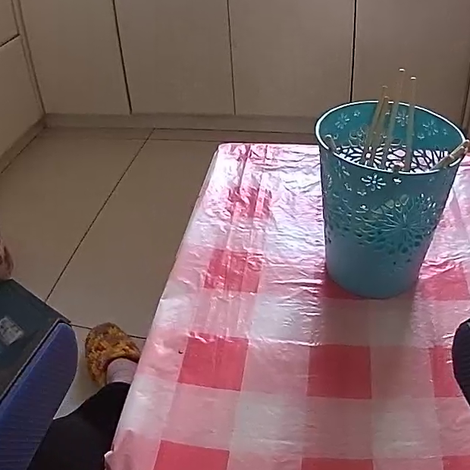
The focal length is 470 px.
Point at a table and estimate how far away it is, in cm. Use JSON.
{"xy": [341, 380], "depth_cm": 37.0}
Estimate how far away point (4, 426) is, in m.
0.070
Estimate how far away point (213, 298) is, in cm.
44.9
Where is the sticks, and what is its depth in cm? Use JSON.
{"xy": [390, 122], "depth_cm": 44.6}
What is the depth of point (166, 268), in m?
1.088
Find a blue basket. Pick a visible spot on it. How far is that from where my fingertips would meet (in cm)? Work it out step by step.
Where the fingertips would meet: at (261, 312), depth ≈ 13.1 cm
Blue basket: at (382, 214), depth ≈ 37.6 cm
Ahead = object depth − fingertip depth = 37.6 − 13.1 = 24.5 cm
Right of the fingertips ≈ 10.0 cm
Down from the fingertips ≈ -1.5 cm
Distance = √(ahead² + right² + down²) = √(24.5² + 10.0² + (-1.5)²) = 26.5 cm
